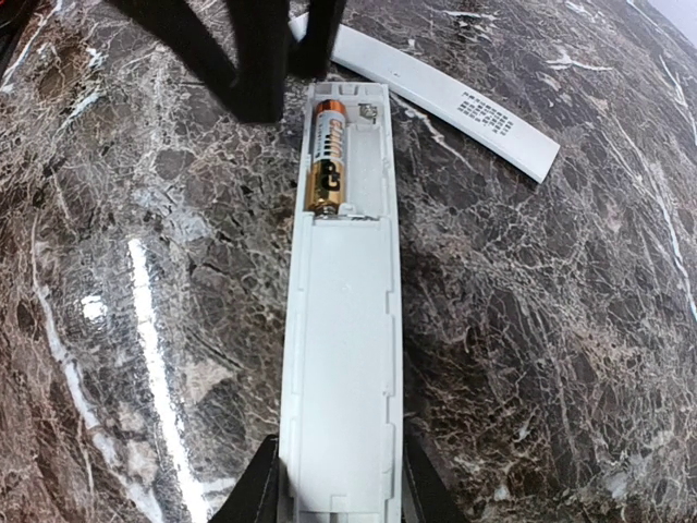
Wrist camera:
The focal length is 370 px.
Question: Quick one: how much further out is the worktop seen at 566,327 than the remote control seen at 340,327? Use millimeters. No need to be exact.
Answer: 27 millimeters, approximately.

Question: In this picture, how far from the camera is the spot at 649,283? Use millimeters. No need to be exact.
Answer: Depth: 125 millimeters.

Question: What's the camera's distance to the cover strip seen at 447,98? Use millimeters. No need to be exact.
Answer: That's 150 millimeters.

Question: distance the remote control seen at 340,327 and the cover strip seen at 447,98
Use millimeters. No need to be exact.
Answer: Somewhere around 117 millimeters.

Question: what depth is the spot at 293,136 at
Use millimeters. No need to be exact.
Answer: That's 143 millimeters.

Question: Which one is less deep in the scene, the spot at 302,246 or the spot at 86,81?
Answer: I'd say the spot at 302,246.

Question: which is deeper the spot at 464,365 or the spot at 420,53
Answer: The spot at 420,53, I'd say.

